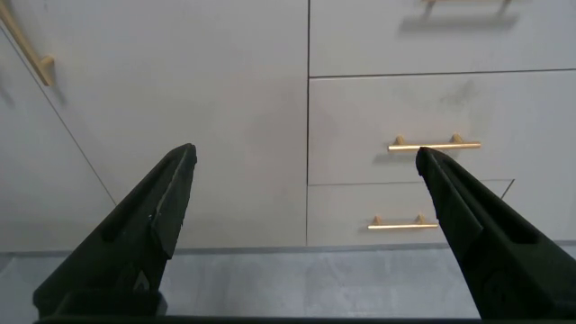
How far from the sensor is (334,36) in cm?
37.2

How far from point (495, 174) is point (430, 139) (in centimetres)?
17.3

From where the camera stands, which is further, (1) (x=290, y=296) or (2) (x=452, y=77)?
(1) (x=290, y=296)

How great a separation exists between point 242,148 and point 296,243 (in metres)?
0.323

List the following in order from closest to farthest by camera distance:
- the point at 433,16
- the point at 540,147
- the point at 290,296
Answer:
the point at 433,16 → the point at 540,147 → the point at 290,296

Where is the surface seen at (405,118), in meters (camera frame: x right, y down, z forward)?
(0.184, -0.066, 0.460)

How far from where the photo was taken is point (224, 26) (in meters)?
0.361

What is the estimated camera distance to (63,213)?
623 millimetres

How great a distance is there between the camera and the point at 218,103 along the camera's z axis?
0.436m

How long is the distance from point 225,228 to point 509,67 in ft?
1.944

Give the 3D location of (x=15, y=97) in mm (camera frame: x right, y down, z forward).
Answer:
(-393, -91, 423)

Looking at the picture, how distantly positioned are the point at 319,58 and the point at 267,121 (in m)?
0.126

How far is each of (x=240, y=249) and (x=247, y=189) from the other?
260mm

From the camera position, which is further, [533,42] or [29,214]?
[29,214]

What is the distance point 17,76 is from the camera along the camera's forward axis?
40.0 cm

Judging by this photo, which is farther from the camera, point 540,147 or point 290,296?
point 290,296

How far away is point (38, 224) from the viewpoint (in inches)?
25.76

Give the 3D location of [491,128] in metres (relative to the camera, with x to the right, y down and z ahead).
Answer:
(0.332, -0.052, 0.476)

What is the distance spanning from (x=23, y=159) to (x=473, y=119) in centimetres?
75.9

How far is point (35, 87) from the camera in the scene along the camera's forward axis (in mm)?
413

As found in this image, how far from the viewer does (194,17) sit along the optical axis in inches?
13.89

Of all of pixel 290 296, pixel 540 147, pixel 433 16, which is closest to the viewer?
pixel 433 16

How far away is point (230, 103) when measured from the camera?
43.8 centimetres
